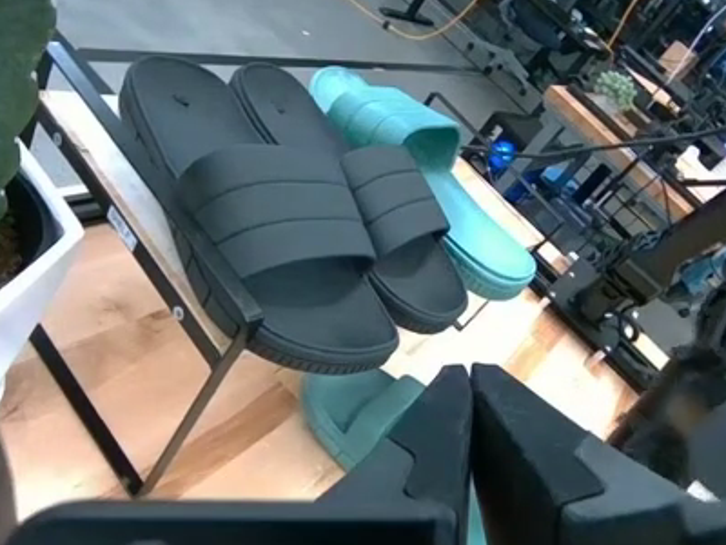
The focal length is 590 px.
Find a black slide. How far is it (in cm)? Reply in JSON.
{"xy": [264, 197], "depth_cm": 29.2}
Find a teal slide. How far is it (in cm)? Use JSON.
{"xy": [376, 115], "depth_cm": 44.4}
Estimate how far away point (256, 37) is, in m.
2.905
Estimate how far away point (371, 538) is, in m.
0.034
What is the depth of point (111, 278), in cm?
45.7
